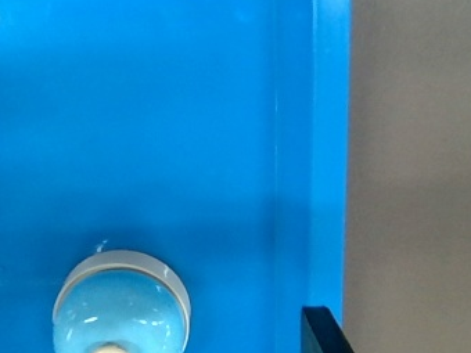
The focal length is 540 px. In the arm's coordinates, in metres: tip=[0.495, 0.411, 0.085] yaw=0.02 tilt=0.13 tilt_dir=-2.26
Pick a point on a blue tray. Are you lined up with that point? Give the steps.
Blue tray: at (13, 98)
Spot straight below the gripper: (167, 212)
Gap right in the image ≈ -0.068 m
Gap up in the image ≈ 0.053 m
Image right, in the arm's axes = (cos(yaw), sin(yaw)) = (cos(0.02), sin(0.02)) = (1.000, 0.020)
Image up, in the arm's axes = (-sin(yaw), cos(yaw)) = (-0.020, 1.000)
Move = gap right × image right + gap up × image up = -0.068 × (1.000, 0.020) + 0.053 × (-0.020, 1.000) = (-0.069, 0.052) m
New position = tip + move = (0.495, 0.411) + (-0.069, 0.052) = (0.426, 0.463) m
Length of the move = √((-0.069)² + 0.052²) = 0.086 m
Lined up (within 0.02 m)? 0.086 ≥ 0.02, so no
